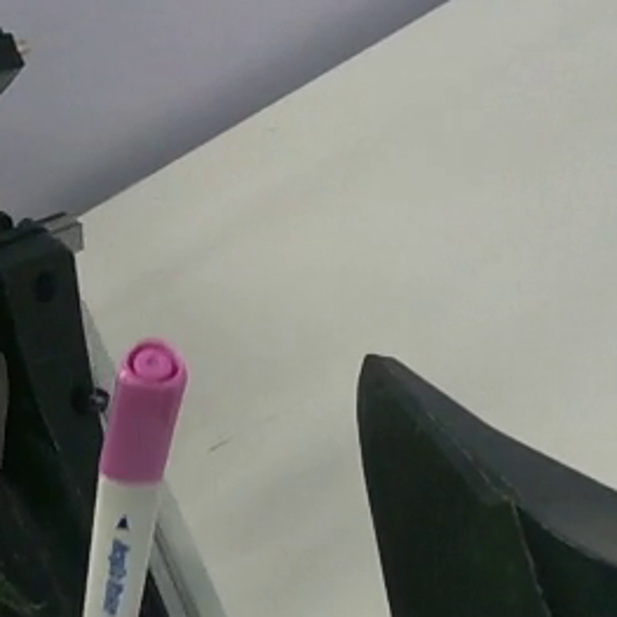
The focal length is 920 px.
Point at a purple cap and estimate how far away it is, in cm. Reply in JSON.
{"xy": [153, 374], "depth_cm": 16.2}
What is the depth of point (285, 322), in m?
0.659
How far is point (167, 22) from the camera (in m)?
0.762
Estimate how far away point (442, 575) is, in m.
0.098
